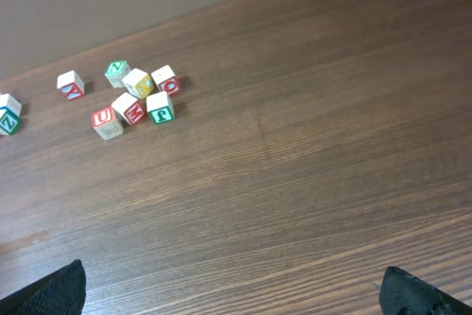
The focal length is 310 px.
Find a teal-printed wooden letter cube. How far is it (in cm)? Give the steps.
Location: (159, 103)
Endpoints: (156, 94), (164, 122)
Size in the image = √((164 - 156)² + (122 - 94)²) = 29 px
Actual size ≈ 4.0 cm
Distance = focal length × actual size / size in the image = 310 × 4.0 / 29 = 42.8 cm
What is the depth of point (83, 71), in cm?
54.7
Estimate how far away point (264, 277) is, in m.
0.301
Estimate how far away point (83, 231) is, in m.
0.370
